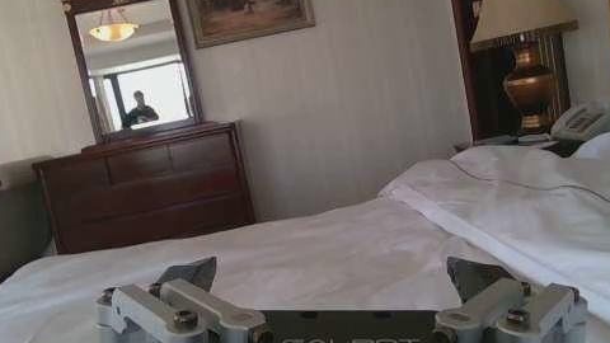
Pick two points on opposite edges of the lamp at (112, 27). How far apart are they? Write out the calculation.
Actual size ≈ 20.9 cm
Edge pixels: (100, 40), (124, 16)
Size in the image = √((124 − 100)² + (40 − 16)²) = 34 px
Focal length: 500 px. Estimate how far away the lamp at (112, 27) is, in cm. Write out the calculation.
Distance from the camera = focal length × actual size / size in the image = 500 × 20.9 / 34 = 307.4 cm
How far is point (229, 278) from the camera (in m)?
0.969
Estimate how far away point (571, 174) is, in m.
0.965
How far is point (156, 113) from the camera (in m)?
3.216
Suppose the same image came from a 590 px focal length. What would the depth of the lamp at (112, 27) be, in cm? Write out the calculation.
Distance from the camera = focal length × actual size / size in the image = 590 × 20.9 / 34 = 362.7 cm
